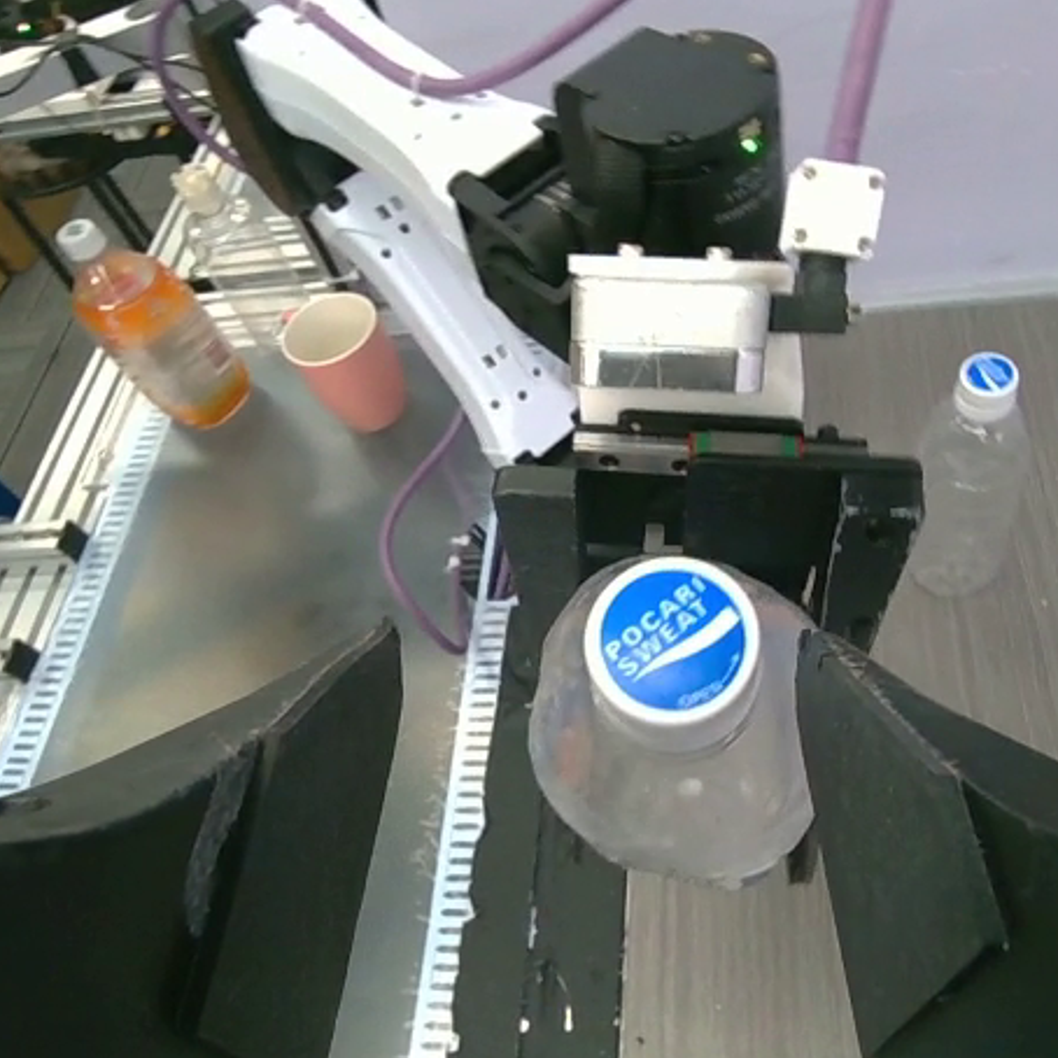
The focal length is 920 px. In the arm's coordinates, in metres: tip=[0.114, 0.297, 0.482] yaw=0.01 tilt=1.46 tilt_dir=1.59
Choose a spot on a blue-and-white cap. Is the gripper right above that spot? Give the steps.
Blue-and-white cap: pixel (667, 637)
Spot straight below the gripper: (719, 1000)
Gap right in the picture ~ 0.012 m (as if seen from straight overhead; perspective puts the point's pixel left of the landing spot)
Gap up in the picture ~ 0.001 m
Picture right, in the arm's axes = (cos(yaw), sin(yaw)) = (cos(0.01), sin(0.01)) = (1.000, 0.010)
Picture up, in the arm's axes = (-sin(yaw), cos(yaw)) = (-0.010, 1.000)
Move = gap right * picture right + gap up * picture up = 0.012 * (1.000, 0.010) + 0.001 * (-0.010, 1.000) = (0.012, 0.001) m
Goal = tip + move = (0.114, 0.297) + (0.012, 0.001) = (0.126, 0.298) m
Distance to move = sqrt(0.012**2 + 0.001**2) = 0.012 m
Lined up (within 0.02 m)? 0.012 < 0.02, so yes
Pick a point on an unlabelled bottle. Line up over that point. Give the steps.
Unlabelled bottle: pixel (965, 476)
Spot straight below the gripper: (719, 1000)
Gap right in the picture ~ 0.164 m
Gap up in the picture ~ 0.251 m
Picture right, in the arm's axes = (cos(yaw), sin(yaw)) = (cos(0.01), sin(0.01)) = (1.000, 0.010)
Picture up, in the arm's axes = (-sin(yaw), cos(yaw)) = (-0.010, 1.000)
Move = gap right * picture right + gap up * picture up = 0.164 * (1.000, 0.010) + 0.251 * (-0.010, 1.000) = (0.161, 0.253) m
Goal = tip + move = (0.114, 0.297) + (0.161, 0.253) = (0.275, 0.550) m
Distance to move = sqrt(0.161**2 + 0.253**2) = 0.300 m
Already lined up (within 0.02 m)? 0.300 >= 0.02, so no
